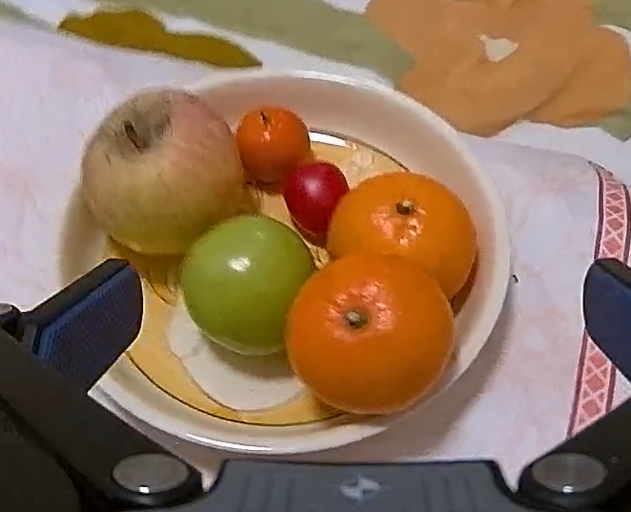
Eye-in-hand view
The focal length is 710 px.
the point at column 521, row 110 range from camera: 64.3 centimetres
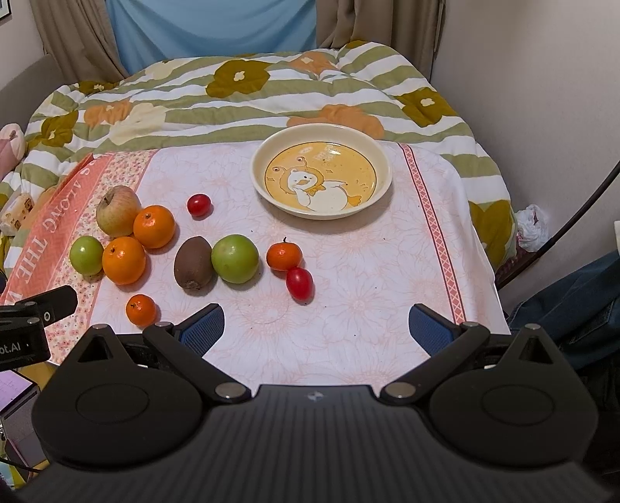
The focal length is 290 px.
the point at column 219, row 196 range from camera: 40.7 centimetres
